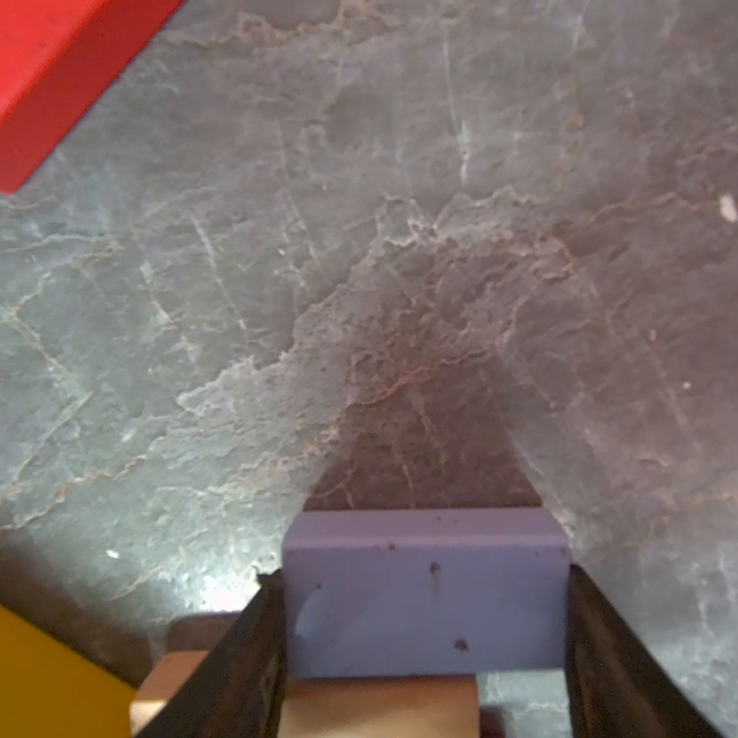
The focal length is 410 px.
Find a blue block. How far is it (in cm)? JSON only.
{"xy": [415, 590], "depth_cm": 8.6}
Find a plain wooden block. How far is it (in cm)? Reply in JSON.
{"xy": [419, 705], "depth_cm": 8.9}
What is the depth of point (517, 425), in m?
0.10
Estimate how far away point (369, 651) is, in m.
0.09
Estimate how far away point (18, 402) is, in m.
0.10
